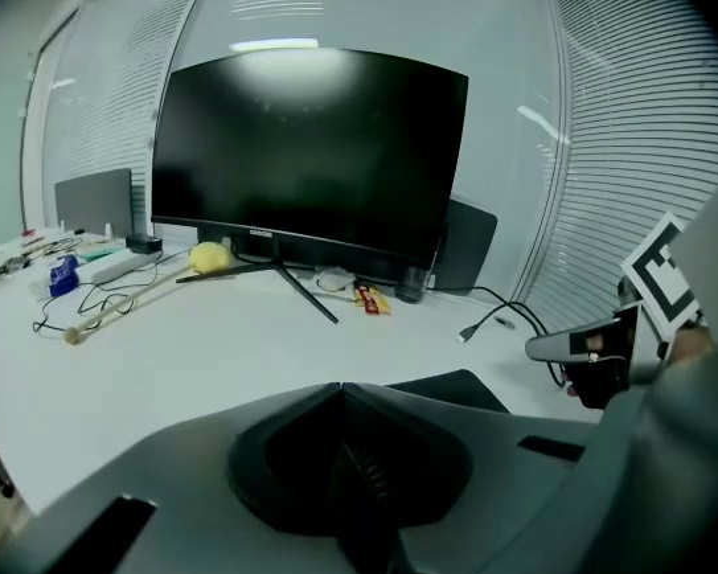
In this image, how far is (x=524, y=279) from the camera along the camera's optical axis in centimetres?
57.6

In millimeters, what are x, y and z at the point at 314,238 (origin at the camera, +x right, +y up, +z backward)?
(-75, 81, -322)

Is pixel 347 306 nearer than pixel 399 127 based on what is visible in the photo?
No

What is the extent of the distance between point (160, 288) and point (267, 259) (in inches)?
9.96

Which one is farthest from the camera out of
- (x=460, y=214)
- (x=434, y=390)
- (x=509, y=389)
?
(x=460, y=214)

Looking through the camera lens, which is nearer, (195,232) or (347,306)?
(347,306)

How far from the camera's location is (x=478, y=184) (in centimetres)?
47.7

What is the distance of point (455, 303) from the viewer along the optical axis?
0.511 m

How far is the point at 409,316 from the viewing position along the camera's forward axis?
39.5 centimetres

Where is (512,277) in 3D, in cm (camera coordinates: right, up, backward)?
(51.9, 3.4, -59.0)

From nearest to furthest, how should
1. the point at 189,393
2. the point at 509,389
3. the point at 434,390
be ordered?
the point at 189,393 < the point at 434,390 < the point at 509,389

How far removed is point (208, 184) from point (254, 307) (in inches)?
9.86

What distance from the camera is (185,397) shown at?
0.137 m

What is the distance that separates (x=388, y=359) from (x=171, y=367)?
10.69 inches

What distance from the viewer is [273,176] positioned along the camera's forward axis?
288 mm

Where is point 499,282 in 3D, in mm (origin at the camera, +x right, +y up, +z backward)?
(467, 16, -596)

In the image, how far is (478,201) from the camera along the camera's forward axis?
19.52 inches

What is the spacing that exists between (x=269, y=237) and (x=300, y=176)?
11.7cm

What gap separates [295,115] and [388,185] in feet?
0.632

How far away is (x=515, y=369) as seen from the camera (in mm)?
297

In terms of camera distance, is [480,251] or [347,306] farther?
[480,251]

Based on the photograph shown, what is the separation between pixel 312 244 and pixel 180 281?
10.73 inches

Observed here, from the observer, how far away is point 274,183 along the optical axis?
0.292 metres
